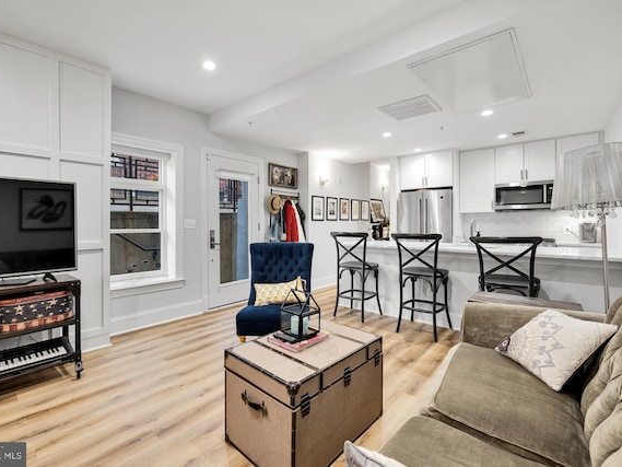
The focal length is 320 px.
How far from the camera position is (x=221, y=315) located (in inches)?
157

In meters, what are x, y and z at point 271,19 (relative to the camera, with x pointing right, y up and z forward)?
(-0.29, 1.54, 2.28)

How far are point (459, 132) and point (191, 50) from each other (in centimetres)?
349

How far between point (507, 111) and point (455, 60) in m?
1.57

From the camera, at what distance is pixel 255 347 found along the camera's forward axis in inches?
66.2

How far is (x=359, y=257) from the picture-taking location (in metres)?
4.06

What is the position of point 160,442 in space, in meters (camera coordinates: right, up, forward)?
(-0.82, -1.13, 1.68)

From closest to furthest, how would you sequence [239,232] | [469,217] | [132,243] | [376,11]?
[376,11]
[132,243]
[239,232]
[469,217]

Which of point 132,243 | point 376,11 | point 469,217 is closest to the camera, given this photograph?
point 376,11

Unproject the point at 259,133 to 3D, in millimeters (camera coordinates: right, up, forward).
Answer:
(-707, 1355, 4311)

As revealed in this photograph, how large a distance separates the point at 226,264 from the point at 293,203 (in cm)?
153

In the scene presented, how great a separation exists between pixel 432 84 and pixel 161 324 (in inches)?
147

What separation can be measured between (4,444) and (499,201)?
591 cm

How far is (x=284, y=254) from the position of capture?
309 centimetres

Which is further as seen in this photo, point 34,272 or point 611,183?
point 34,272

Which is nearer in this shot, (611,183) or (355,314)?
(611,183)

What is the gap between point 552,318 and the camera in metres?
1.61

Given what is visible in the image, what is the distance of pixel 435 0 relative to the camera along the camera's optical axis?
2.11 metres

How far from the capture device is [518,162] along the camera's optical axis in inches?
194

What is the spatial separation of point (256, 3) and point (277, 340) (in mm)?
2173

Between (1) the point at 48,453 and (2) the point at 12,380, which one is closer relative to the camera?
(1) the point at 48,453

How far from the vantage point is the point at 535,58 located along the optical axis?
2.46 metres

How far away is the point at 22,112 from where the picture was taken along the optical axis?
8.05 feet
